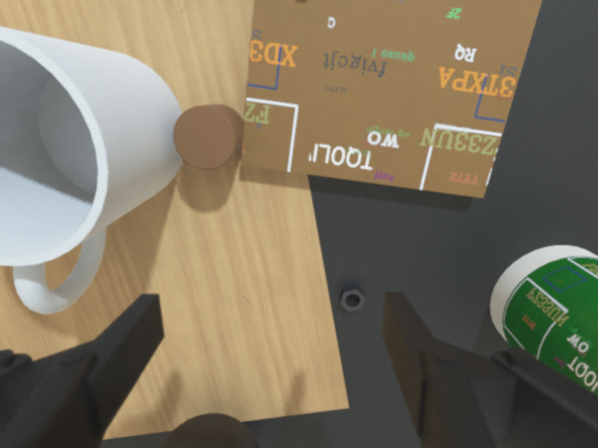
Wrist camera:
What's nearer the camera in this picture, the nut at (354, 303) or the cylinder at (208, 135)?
the cylinder
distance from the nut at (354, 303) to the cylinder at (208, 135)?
0.124 m
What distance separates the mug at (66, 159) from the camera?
0.199 m
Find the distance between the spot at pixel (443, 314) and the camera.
0.228 m
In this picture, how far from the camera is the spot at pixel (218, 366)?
0.243 m
